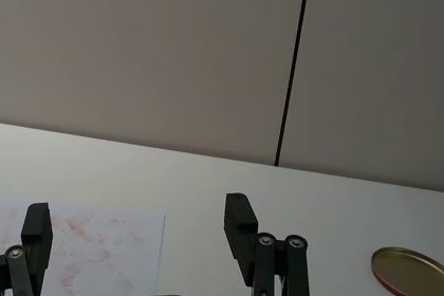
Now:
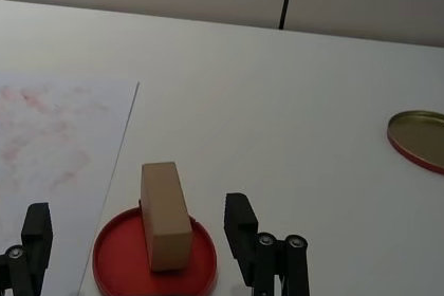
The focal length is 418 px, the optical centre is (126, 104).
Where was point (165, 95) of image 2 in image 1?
[188, 227]
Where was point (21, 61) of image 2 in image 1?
[63, 191]
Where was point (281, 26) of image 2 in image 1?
[276, 163]
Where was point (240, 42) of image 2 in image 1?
[245, 178]
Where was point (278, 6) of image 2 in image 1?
[274, 148]
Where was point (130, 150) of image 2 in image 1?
[165, 279]
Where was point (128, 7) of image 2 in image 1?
[148, 142]
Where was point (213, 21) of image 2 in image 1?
[220, 156]
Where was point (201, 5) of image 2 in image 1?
[210, 143]
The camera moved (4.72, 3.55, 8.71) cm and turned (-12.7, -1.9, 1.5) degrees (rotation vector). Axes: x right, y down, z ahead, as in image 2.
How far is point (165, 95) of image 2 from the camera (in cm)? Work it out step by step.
Same point in image 1: (188, 227)
Lens distortion: small
Without the rotation = (188, 227) rotated by (12.7, 1.9, -1.5) degrees = (202, 130)
Disparity in x = 202 − 165 = 37 px
Pixels from centre = 202 − 126 = 76 px
Depth = (focal length × move right − pixels from centre × move ahead) / disparity = (418 × 4.72 − 76 × 8.71) / 37 = (1972.96 − 661.96) / 37 = 1311 / 37 = 35.4 cm
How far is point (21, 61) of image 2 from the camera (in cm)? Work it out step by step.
Same point in image 1: (63, 191)
Lens distortion: small
Without the rotation = (63, 191) rotated by (12.7, 1.9, -1.5) degrees = (79, 98)
Disparity in x = 79 − 21 = 58 px
Pixels from centre = 79 − 126 = -47 px
Depth = (focal length × move right − pixels from centre × move ahead) / disparity = (418 × 4.72 − (-47) × 8.71) / 58 = (1972.96 − (-409.37)) / 58 = 2382.33 / 58 = 41.1 cm
